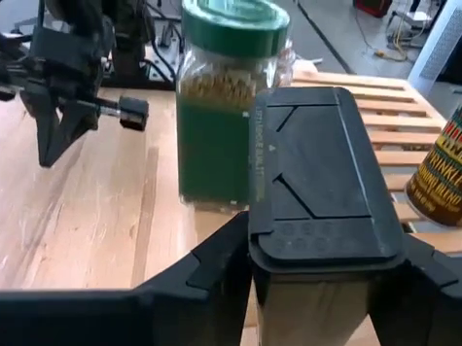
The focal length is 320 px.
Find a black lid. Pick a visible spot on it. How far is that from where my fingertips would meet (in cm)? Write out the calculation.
Where the fingertips would meet: at (300, 228), depth ≈ 10.9 cm
Black lid: at (326, 226), depth ≈ 7.2 cm
Ahead = object depth - fingertip depth = 7.2 - 10.9 = -3.7 cm
Right of the fingertips ≈ 0.2 cm
Down from the fingertips ≈ -0.6 cm
Distance = √(ahead² + right² + down²) = √((-3.7)² + 0.2² + (-0.6)²) = 3.8 cm
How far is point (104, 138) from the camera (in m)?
0.467
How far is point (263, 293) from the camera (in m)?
0.074
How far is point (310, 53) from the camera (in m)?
2.952
